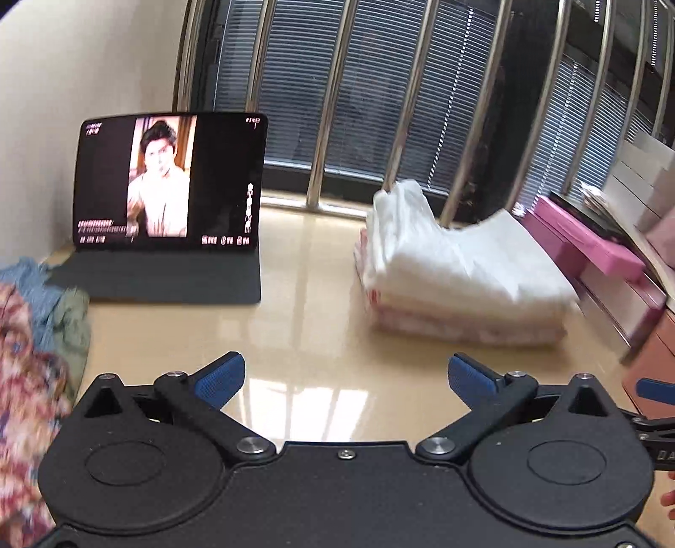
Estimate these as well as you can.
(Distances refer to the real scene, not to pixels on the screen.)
Can you estimate how far the spot at [325, 357] is from the spot at [348, 211]? Answer: ~0.348 m
What's the depth of the spot at [428, 44] in this frame? Answer: ~0.405 m
Along the viewing direction, how far away is the spot at [325, 357]? Answer: ~0.294 m
Of the spot at [519, 190] and the spot at [295, 424], which has the smaller depth? Answer: the spot at [295, 424]
depth of the spot at [581, 252] Answer: ~0.443 m
How much is the distance from the spot at [428, 44] to the spot at [295, 424]? Answer: ~0.559 m
